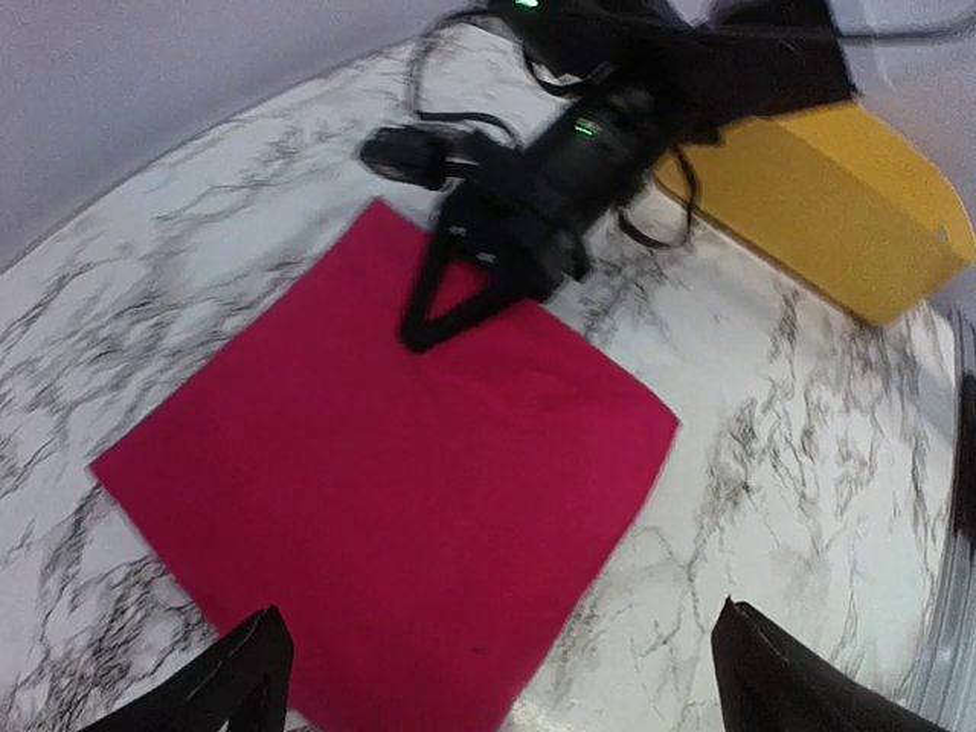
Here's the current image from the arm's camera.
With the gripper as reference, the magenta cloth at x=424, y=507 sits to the left.
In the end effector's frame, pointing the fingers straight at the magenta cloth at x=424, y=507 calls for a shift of 0.036 m to the left and 0.069 m down.
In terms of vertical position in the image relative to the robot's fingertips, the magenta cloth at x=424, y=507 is further up.
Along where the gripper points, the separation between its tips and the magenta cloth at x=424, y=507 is 0.128 m.
